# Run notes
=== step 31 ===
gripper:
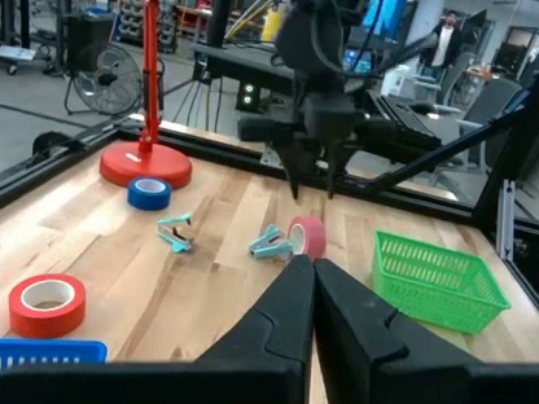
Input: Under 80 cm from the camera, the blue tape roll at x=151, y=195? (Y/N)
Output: Y
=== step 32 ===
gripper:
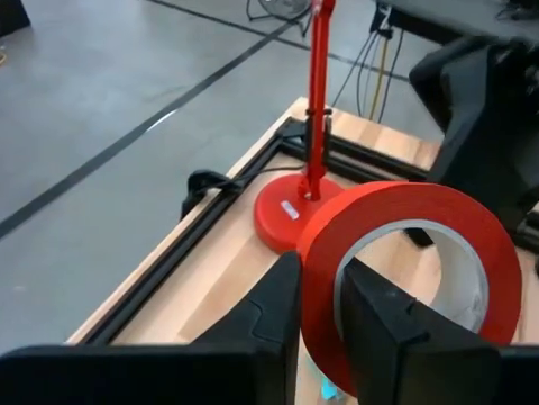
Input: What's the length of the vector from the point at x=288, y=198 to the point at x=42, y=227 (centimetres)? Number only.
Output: 157.3
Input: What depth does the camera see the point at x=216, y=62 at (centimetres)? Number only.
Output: 289.7
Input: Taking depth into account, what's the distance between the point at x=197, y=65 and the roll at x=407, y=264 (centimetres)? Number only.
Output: 272.8
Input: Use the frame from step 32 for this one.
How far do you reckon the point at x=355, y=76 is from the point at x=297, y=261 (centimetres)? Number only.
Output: 293.8
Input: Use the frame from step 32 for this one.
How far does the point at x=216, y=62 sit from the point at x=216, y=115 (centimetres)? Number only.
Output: 72.9
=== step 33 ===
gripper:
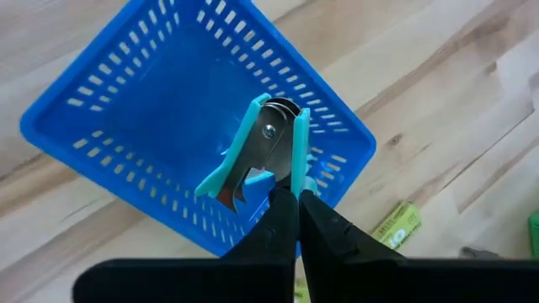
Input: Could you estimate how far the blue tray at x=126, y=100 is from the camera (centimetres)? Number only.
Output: 19.2
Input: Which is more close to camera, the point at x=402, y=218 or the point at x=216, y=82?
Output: point at x=216, y=82
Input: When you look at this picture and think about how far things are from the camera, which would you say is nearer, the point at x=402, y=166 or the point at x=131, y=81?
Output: point at x=131, y=81
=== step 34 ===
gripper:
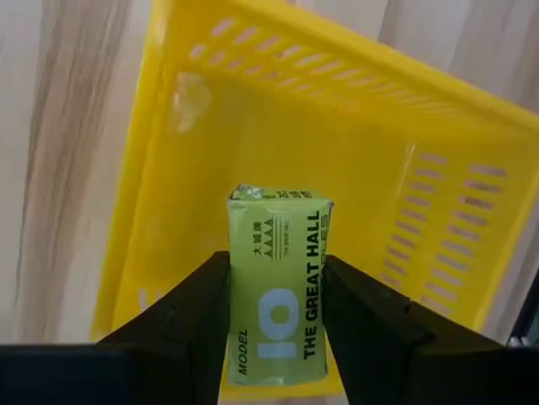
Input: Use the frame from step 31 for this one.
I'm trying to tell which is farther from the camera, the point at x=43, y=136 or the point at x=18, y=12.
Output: point at x=18, y=12
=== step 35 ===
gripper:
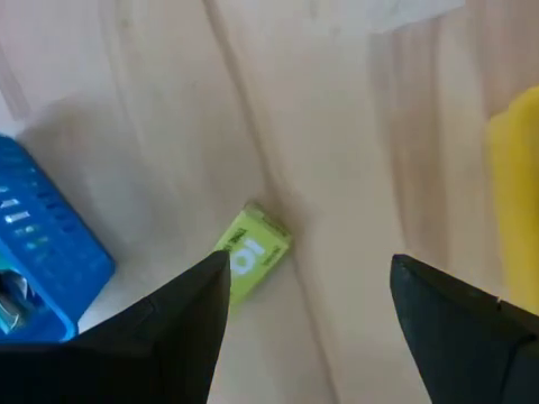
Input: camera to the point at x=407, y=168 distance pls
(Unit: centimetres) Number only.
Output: 19.4
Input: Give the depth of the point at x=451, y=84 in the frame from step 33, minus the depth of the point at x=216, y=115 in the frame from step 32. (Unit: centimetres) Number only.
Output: -209.4
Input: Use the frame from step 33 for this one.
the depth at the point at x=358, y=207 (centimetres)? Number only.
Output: 27.9
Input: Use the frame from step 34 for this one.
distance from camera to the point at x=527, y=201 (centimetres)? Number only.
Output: 18.9
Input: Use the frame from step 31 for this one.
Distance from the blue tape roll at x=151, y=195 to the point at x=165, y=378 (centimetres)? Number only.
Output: 60.3
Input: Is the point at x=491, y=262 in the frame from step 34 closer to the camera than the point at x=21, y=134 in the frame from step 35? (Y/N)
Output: Y
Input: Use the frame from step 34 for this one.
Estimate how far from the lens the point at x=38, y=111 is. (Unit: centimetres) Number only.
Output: 14.7
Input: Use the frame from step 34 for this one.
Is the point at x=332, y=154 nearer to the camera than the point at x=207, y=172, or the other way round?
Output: point at x=207, y=172
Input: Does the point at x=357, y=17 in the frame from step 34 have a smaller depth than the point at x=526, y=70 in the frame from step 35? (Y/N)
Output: N
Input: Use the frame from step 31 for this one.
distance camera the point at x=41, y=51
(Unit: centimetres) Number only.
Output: 444.3
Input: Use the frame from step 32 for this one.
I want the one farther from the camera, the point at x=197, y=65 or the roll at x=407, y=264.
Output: point at x=197, y=65
